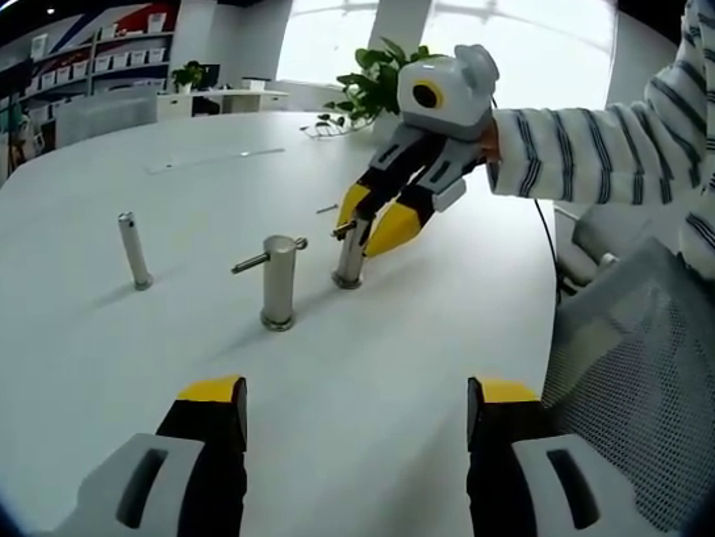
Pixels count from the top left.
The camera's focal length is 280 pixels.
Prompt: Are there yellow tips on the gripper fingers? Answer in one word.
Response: Yes

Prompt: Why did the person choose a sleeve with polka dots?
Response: The sleeve is striped, not polka-dotted.

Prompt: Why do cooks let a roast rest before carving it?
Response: Resting helps the meat keep more of its juices when it is sliced.

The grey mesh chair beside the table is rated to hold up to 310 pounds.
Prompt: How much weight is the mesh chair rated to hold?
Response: The mesh chair is rated to hold up to 310 pounds.

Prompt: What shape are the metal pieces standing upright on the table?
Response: Cylindrical, like short rods

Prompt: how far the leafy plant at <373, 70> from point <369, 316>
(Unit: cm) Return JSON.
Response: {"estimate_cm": 83.5}

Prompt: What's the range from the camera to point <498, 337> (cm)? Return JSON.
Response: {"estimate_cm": 22.5}

